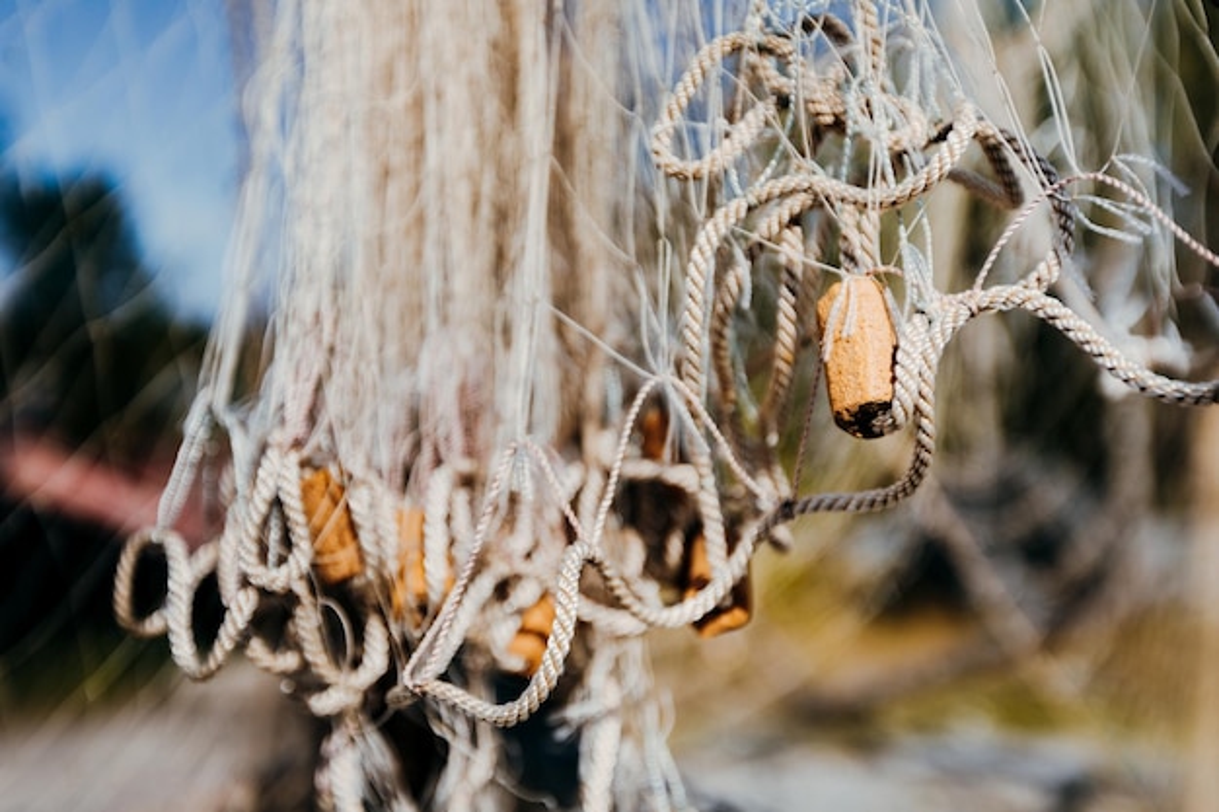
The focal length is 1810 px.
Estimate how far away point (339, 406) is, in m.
1.311
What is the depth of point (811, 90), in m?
1.137
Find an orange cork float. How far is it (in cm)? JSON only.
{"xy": [857, 353], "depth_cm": 99.2}
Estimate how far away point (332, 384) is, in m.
1.311
